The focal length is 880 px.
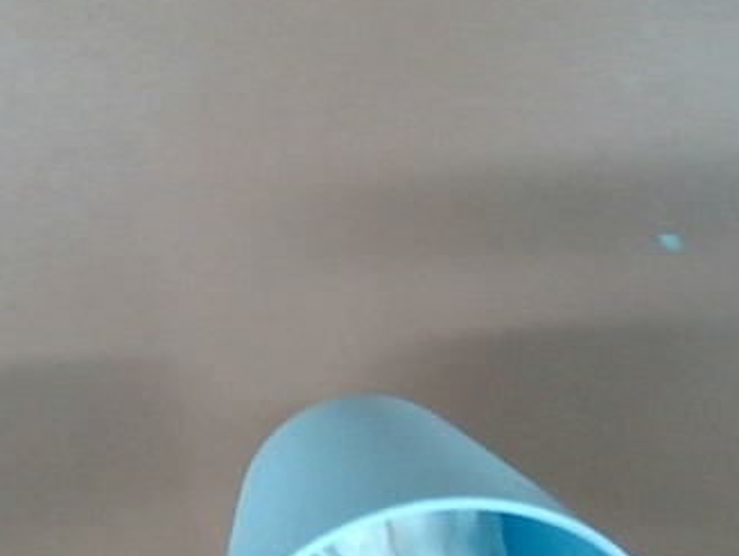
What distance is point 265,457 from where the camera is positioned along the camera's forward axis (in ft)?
0.706

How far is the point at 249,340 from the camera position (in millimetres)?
328

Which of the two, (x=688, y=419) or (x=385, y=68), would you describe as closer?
(x=385, y=68)

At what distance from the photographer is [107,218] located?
31.5cm

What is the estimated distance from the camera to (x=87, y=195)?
0.313m

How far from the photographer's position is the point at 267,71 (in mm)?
315

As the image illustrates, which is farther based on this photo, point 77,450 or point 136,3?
point 77,450

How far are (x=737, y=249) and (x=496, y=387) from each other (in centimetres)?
10.3

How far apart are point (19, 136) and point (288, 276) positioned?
11.0 centimetres

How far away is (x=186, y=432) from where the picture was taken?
33.1cm

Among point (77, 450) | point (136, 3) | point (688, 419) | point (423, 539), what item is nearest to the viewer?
point (423, 539)

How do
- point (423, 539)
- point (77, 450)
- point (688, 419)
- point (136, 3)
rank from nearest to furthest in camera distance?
point (423, 539)
point (136, 3)
point (77, 450)
point (688, 419)

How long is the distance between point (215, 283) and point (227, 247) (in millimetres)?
14

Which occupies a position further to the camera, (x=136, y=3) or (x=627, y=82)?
(x=627, y=82)

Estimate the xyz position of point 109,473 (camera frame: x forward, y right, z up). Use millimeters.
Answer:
(329, -102, -76)

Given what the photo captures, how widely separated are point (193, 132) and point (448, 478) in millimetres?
196

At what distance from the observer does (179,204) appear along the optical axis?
1.043 feet

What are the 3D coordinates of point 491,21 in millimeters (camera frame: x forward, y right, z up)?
(322, 42, 90)

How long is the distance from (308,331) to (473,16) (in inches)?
5.00

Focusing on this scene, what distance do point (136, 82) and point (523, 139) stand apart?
0.141 metres

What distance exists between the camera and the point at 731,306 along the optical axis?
13.72 inches

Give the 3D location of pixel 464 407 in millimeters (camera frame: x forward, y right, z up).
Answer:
(342, 36, -51)

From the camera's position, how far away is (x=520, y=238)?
13.19 inches
